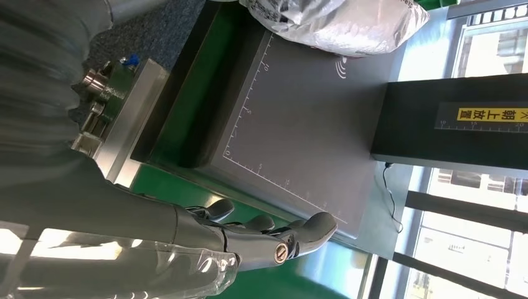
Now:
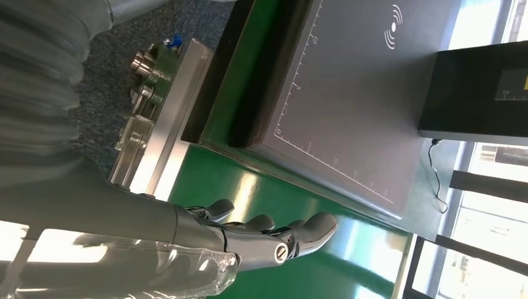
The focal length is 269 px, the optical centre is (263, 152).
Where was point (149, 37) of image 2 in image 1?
[115, 52]
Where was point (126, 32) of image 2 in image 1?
[91, 46]
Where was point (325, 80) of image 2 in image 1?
[277, 105]
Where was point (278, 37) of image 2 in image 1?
[231, 63]
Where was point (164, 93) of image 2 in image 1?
[115, 111]
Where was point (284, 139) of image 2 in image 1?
[233, 160]
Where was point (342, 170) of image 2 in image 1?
[294, 191]
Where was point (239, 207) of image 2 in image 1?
hidden
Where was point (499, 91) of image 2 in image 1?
[438, 121]
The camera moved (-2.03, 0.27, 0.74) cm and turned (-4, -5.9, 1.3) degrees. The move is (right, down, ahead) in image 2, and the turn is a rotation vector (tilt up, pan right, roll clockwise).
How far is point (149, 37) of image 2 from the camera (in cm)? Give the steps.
Same point in image 1: (115, 52)
Lens distortion: small
With the camera's turn undone = (115, 52) rotated by (4, 5.9, -1.3) degrees = (143, 39)
Shift in x = 143 - 149 = -6 px, too small to triangulate
Depth ~ 85.9 cm
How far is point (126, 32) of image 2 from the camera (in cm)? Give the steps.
Same point in image 1: (91, 46)
Lens distortion: small
With the camera's turn undone = (91, 46) rotated by (4, 5.9, -1.3) degrees = (121, 34)
Shift in x = 121 - 126 = -5 px, too small to triangulate
Depth ~ 81.2 cm
